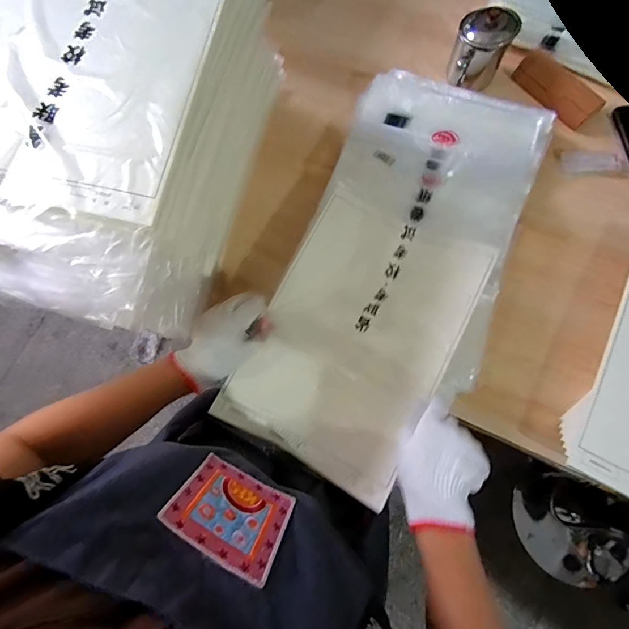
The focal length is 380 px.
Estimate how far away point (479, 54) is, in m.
0.600
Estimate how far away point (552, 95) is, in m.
0.635
